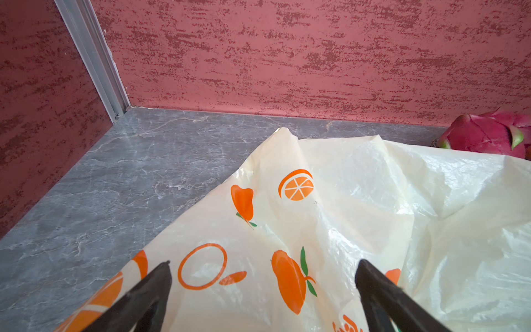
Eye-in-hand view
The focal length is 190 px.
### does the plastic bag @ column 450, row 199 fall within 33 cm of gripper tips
yep

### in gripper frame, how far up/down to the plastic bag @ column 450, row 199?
down by 3.0 cm

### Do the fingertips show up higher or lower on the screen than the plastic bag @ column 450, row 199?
lower

